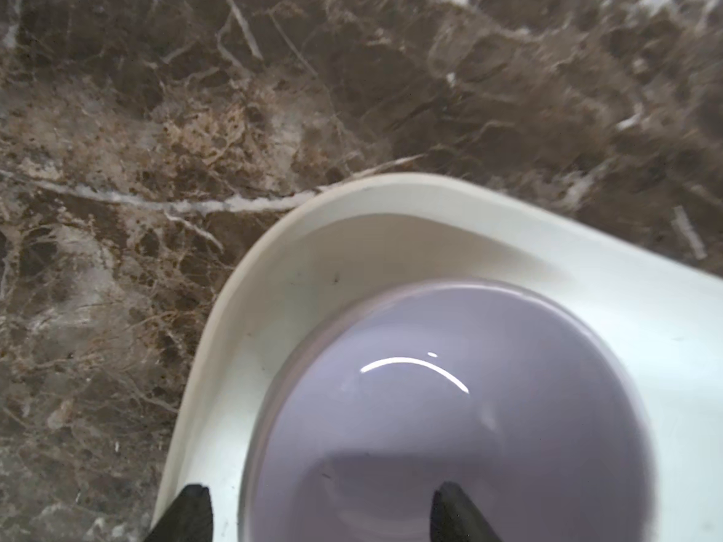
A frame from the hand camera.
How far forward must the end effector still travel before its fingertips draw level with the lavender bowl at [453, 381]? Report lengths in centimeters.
5.1 centimeters
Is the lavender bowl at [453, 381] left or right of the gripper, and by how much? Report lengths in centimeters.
right 4.8 centimeters
